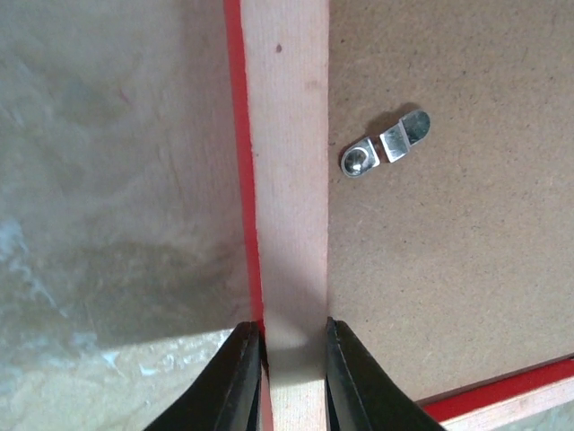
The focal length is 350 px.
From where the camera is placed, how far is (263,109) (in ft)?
0.222

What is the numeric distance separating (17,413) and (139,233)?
2.42 inches

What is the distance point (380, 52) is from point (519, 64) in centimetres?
4.2

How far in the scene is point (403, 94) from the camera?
3.32 inches

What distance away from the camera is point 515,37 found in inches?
3.49

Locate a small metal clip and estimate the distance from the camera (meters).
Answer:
[386, 144], 0.086 meters

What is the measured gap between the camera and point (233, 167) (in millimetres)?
86

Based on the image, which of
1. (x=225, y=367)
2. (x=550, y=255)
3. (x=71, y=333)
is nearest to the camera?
(x=225, y=367)

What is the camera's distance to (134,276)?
0.292 feet

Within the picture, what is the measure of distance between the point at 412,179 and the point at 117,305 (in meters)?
0.084

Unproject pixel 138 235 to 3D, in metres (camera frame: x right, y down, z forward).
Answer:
(-0.037, 0.005, 0.086)

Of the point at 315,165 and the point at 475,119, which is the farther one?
the point at 475,119

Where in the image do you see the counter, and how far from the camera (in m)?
[108,180], 0.079 m

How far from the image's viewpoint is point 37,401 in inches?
3.70

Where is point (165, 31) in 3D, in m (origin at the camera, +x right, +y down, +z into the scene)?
(-0.025, -0.038, 0.072)

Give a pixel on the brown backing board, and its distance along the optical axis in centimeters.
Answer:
(448, 269), 10.8 centimeters

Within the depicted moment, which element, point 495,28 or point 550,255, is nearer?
point 495,28

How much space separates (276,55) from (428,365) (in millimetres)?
113

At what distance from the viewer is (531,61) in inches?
3.64

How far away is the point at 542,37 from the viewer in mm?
91
